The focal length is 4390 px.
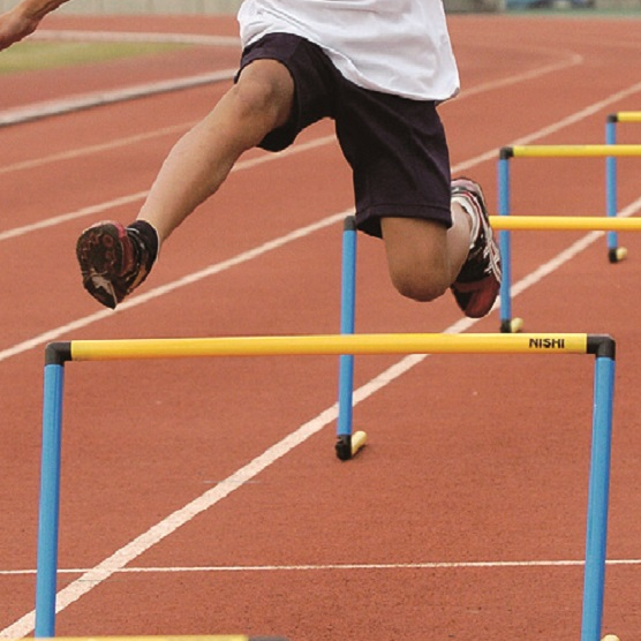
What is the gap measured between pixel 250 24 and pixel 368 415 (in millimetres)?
6208

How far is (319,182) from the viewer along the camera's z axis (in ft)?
118

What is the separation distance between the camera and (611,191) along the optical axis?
82.0ft

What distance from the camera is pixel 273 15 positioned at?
1100cm

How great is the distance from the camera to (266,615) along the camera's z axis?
11472mm

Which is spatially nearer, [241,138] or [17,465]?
[241,138]

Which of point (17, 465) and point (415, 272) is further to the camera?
point (17, 465)

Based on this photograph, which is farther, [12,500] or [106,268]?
[12,500]

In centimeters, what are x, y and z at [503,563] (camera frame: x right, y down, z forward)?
(52, 69, 1248)

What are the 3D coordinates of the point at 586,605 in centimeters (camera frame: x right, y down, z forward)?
(61, 66, 1008)

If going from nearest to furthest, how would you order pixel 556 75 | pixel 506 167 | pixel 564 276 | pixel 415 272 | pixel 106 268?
pixel 106 268, pixel 415 272, pixel 506 167, pixel 564 276, pixel 556 75

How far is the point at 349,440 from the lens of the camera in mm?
15373

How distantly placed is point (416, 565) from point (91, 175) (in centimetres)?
2530

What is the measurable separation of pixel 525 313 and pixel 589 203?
33.8ft

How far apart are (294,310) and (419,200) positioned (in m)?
11.2

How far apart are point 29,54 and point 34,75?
11.3 m

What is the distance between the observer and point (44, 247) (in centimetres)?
2854

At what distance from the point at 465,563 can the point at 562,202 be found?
20376 mm

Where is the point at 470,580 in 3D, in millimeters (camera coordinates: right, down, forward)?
(417, 720, 12152)

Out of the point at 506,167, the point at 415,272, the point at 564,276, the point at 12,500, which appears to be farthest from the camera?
the point at 564,276

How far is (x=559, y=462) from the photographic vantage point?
50.2 feet

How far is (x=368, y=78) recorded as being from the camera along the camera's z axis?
36.2 ft

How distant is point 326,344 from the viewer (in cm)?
962
